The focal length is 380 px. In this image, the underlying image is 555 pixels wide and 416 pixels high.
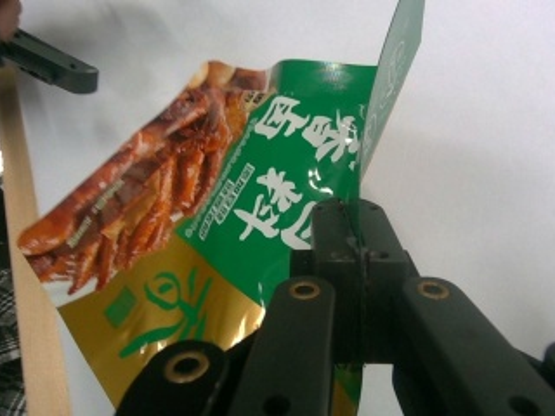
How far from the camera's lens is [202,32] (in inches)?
11.21

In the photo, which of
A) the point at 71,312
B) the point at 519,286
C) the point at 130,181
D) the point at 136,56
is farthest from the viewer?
the point at 136,56

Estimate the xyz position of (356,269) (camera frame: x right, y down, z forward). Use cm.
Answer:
(1.7, 1.3, 8.1)

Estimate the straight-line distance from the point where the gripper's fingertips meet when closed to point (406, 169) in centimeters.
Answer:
10.4

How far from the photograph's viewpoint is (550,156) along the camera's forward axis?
7.23 inches

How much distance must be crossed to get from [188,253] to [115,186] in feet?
0.191

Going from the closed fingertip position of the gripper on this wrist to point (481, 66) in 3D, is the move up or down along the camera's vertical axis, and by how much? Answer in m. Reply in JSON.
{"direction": "up", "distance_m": 0.093}

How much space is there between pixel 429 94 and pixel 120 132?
0.195 metres

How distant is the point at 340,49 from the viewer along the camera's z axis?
249mm

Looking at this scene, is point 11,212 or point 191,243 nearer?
point 191,243

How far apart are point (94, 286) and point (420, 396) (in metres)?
0.176

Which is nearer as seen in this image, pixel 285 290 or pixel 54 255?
pixel 285 290

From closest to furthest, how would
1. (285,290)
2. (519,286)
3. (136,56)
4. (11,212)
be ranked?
(285,290) → (519,286) → (11,212) → (136,56)

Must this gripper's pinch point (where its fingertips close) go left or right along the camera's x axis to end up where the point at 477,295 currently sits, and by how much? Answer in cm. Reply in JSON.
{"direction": "right", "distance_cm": 7.0}

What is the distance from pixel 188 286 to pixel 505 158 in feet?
0.577

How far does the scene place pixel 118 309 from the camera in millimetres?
187

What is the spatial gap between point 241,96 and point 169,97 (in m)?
0.064

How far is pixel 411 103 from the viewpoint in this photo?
0.217m

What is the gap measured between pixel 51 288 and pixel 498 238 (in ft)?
0.723

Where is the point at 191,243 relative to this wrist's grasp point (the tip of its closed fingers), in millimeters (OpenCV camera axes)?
(-62, 12, 87)

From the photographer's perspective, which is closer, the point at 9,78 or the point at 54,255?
the point at 54,255

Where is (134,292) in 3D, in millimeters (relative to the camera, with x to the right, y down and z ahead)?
(-69, 41, 190)

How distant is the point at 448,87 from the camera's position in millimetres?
217

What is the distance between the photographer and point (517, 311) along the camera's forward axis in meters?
0.153

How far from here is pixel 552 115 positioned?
195 mm

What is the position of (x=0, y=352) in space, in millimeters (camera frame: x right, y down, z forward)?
(-162, 85, 237)

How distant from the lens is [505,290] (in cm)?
15.8
